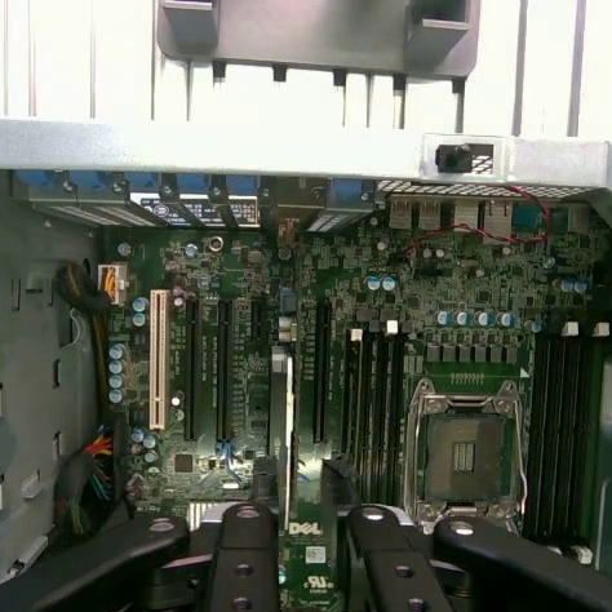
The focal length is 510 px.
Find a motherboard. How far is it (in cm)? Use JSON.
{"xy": [372, 342], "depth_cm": 32.3}
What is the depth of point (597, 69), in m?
0.339
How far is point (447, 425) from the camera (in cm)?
33.0
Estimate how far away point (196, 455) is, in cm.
32.7
